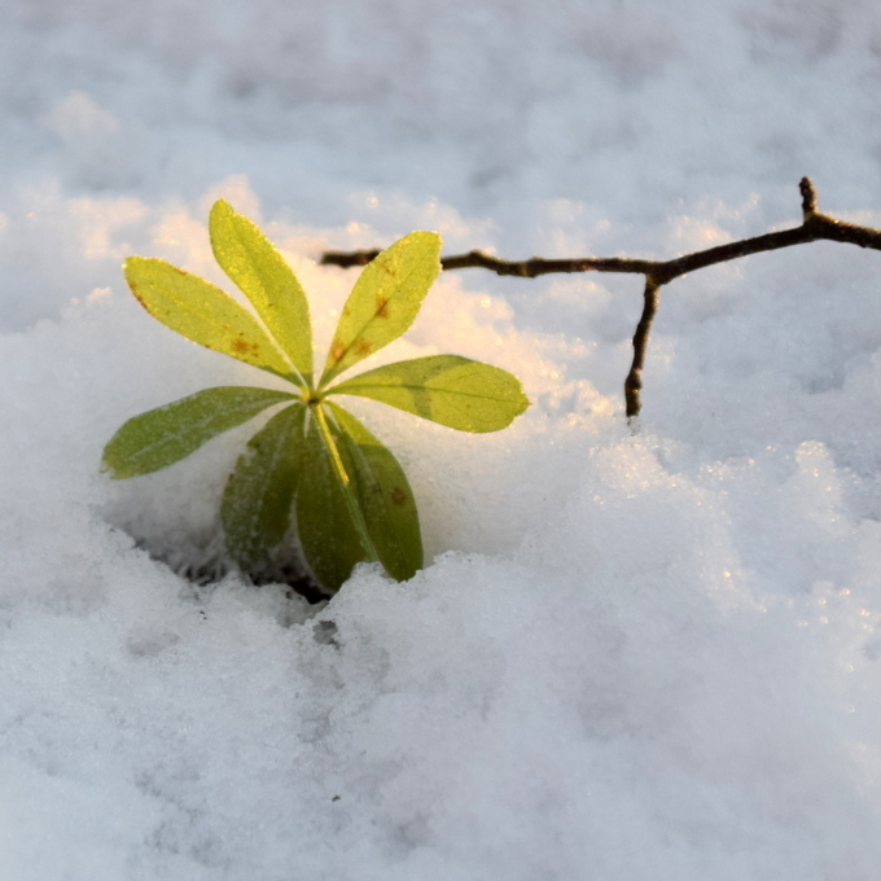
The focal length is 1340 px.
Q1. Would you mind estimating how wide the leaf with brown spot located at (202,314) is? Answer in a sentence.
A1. It measures about 0.7 centimetres.

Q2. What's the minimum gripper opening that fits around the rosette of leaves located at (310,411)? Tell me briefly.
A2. Looks like 4.8 centimetres.

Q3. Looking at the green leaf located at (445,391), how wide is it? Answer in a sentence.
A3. I'd put it at 0.8 centimetres.

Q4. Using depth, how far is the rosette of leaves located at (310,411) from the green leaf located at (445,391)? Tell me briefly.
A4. Somewhere around 1.8 centimetres.

